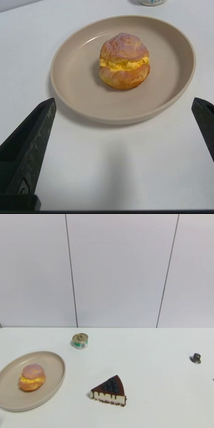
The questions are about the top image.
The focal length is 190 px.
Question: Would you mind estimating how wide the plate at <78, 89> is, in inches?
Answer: 7.9 in

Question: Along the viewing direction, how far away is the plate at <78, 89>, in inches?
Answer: 11.6 in

